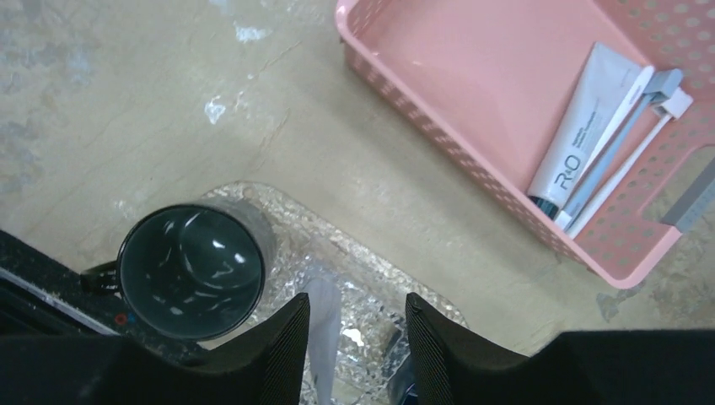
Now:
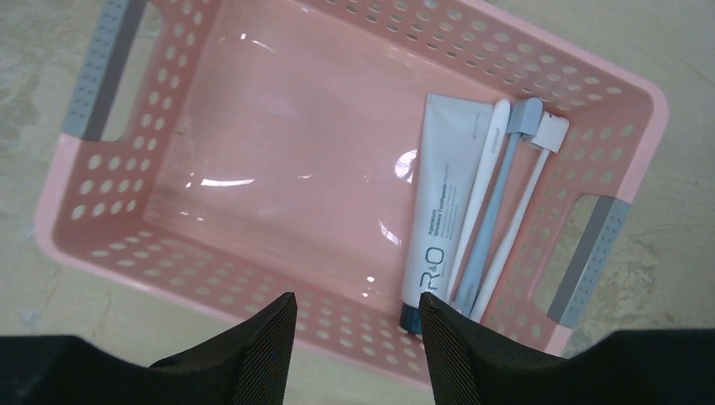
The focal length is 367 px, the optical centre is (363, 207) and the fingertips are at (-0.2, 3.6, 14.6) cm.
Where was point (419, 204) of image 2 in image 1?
[567, 120]
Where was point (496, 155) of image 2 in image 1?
[631, 106]
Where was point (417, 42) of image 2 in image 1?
out of view
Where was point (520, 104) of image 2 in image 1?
[662, 73]
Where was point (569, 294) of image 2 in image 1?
[686, 206]
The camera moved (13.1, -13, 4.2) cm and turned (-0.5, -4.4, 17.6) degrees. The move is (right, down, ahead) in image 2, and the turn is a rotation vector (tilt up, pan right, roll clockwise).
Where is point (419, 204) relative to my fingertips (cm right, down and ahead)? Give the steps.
Match in image 1: (567, 120)
Lens distortion: small
With the camera's turn undone = (567, 120) rotated by (0.5, 4.4, -17.6) degrees = (567, 48)
Shift in y = 48 - 204 = -156 px
Pixels from centre = 48 - 207 = -159 px
Depth = (focal length * move down - pixels from centre * move ahead) / shift = (367 * (-13) - (-159) * 4.2) / (-156) = (-4771 - (-667.8)) / (-156) = -4103.2 / (-156) = 26.3 cm
Right of the camera = (x - centre x) * depth / focal length = (419 - 363) * 26.3 / 367 = 4.0 cm
Down from the camera = (y - centre y) * depth / focal length = (204 - 207) * 26.3 / 367 = -0.2 cm
Offset = (right, down, depth) - fingertips = (4.0, -0.2, 26.3) - (-0.2, 3.6, 14.6) = (4.2, -3.8, 11.7) cm
Would closing now pinch that exact spot? no
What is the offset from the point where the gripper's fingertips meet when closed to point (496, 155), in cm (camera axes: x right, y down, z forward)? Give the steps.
Match in image 1: (631, 106)
Lens distortion: small
With the camera's turn undone = (631, 106) rotated by (0.5, 4.4, -17.6) degrees = (630, 11)
Shift in y = 11 - 155 = -144 px
Pixels from centre = 11 - 207 = -196 px
Depth = (focal length * move down - pixels from centre * move ahead) / shift = (367 * (-13) - (-196) * 4.2) / (-144) = (-4771 - (-823.2)) / (-144) = -3947.8 / (-144) = 27.4 cm
Right of the camera = (x - centre x) * depth / focal length = (496 - 363) * 27.4 / 367 = 9.9 cm
Down from the camera = (y - centre y) * depth / focal length = (155 - 207) * 27.4 / 367 = -3.9 cm
Offset = (right, down, depth) - fingertips = (9.9, -3.9, 27.4) - (-0.2, 3.6, 14.6) = (10.1, -7.5, 12.8) cm
Would closing now pinch that exact spot? no
